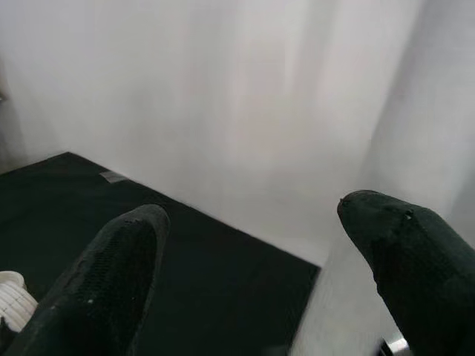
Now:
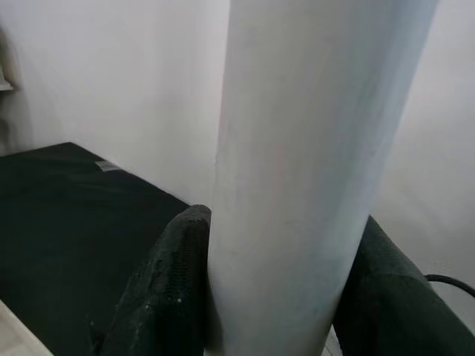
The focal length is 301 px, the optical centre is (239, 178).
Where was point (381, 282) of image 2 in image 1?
on the gripper
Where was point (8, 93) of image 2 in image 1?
out of view
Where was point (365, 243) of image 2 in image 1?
on the gripper
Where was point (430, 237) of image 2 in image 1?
hidden
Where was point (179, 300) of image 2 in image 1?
on the gripper
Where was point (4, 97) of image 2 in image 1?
out of view
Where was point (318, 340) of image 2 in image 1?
on the gripper
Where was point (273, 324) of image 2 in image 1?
out of view
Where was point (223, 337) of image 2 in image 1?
moved
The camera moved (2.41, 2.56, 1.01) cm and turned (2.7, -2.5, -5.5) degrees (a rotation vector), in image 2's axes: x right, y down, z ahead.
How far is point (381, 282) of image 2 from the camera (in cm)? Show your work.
In image 1: it moves with the camera, so can't triangulate
Depth: about 5.8 cm
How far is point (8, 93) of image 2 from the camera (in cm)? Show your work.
In image 1: out of view, so can't triangulate
Depth: about 81.5 cm
